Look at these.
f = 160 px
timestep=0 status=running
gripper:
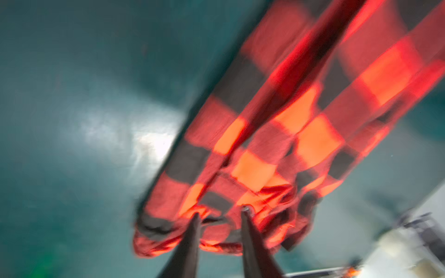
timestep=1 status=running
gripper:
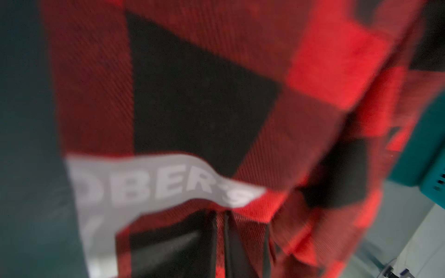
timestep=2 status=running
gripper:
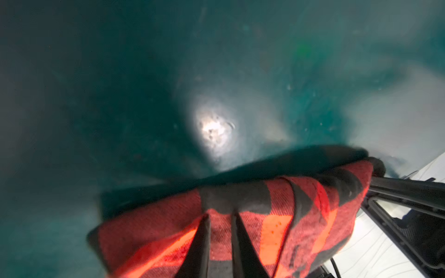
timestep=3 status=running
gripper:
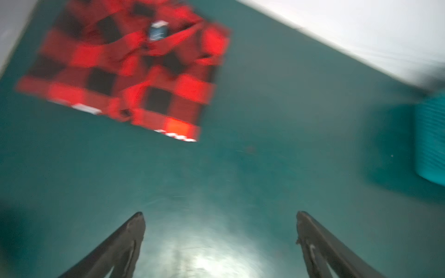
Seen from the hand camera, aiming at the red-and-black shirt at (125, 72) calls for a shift up.
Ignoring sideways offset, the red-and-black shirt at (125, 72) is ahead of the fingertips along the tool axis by 18.5 centimeters.
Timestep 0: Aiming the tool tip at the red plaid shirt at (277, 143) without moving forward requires 5.5 centimeters right and 1.6 centimeters up.
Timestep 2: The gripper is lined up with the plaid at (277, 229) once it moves 3.8 centimeters right and 0.8 centimeters down.
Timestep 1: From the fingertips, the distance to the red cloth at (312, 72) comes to 9.0 centimeters.
